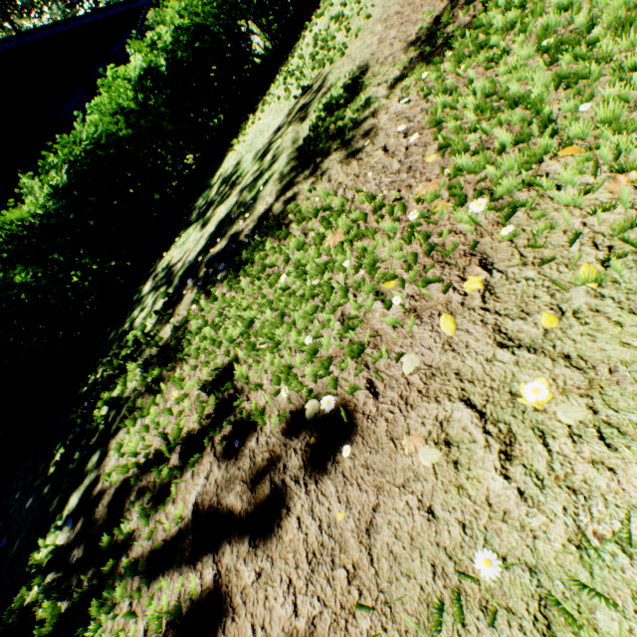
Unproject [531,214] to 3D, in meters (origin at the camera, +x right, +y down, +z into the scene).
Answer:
(1.02, -0.49, 1.52)

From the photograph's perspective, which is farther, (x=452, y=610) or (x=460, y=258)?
(x=460, y=258)

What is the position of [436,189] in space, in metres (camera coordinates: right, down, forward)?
(0.75, -0.82, 2.02)

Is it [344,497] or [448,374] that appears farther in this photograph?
[344,497]

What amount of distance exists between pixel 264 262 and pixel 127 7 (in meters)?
15.7

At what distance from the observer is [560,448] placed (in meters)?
1.11

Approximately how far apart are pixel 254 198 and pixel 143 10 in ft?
49.3

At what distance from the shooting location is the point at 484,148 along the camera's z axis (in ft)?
6.39

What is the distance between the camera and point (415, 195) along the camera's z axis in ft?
6.87

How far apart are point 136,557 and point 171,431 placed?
93 cm

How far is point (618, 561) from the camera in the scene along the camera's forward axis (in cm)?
92

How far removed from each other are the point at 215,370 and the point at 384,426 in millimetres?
1796

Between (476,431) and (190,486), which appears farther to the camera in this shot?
(190,486)

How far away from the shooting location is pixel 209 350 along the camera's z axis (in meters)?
3.12

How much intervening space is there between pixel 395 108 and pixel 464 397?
299 centimetres

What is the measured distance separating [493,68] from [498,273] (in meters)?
1.93

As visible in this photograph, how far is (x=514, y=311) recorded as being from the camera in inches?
56.0

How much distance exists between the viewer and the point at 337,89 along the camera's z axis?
4.22 m

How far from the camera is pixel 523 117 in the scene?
190 cm

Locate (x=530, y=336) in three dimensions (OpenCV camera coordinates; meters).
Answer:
(0.89, 0.08, 1.34)

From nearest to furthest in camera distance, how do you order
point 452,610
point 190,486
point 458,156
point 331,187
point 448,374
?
point 452,610, point 448,374, point 458,156, point 190,486, point 331,187

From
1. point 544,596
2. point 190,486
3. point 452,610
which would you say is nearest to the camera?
point 544,596

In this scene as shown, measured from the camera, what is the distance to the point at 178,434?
2789mm
